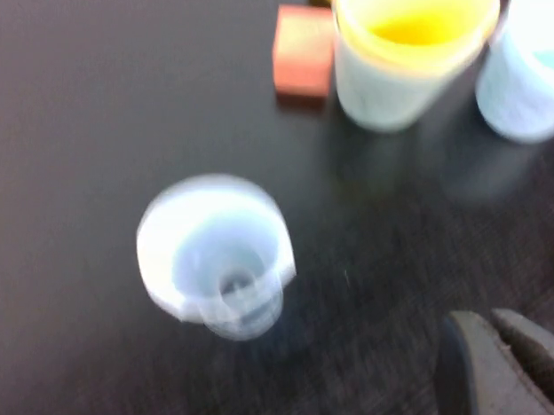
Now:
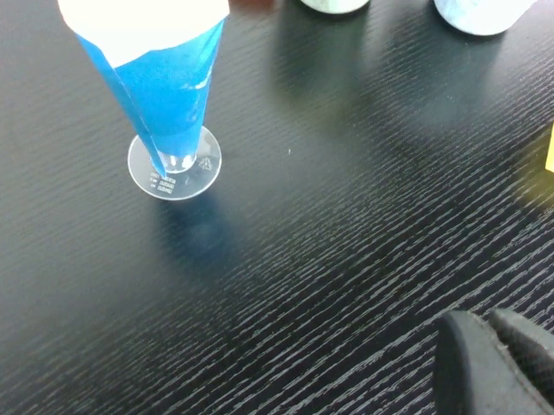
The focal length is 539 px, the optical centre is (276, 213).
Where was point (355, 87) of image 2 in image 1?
[409, 209]
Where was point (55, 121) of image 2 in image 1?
[131, 269]
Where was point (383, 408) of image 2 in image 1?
out of view
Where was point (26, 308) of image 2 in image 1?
out of view
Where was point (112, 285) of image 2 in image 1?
out of view
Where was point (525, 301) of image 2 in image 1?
out of view
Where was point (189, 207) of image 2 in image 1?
[258, 352]
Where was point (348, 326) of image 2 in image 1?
out of view
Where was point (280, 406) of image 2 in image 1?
out of view
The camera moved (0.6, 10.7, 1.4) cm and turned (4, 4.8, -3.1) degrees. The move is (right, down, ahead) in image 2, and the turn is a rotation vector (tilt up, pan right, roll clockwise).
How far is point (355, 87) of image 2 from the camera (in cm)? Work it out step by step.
In image 1: (409, 209)
Lens distortion: small
With the camera's turn undone = (409, 209) rotated by (-4, -4.8, 3.1) degrees = (361, 252)
Shift in y = 252 - 87 = 165 px
Pixels from centre = 252 - 213 = 39 px
Depth = (focal length * move down - pixels from centre * move ahead) / shift = (539 * 10.7 - 39 * 1.4) / 165 = (5767.3 - 54.6) / 165 = 5712.7 / 165 = 34.6 cm
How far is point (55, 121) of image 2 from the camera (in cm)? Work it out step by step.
In image 1: (131, 269)
Lens distortion: small
With the camera's turn undone = (131, 269) rotated by (-4, -4.8, 3.1) degrees = (76, 300)
Shift in y = 300 - 121 = 179 px
Pixels from centre = 300 - 213 = 87 px
Depth = (focal length * move down - pixels from centre * move ahead) / shift = (539 * 10.7 - 87 * 1.4) / 179 = (5767.3 - 121.8) / 179 = 5645.5 / 179 = 31.5 cm
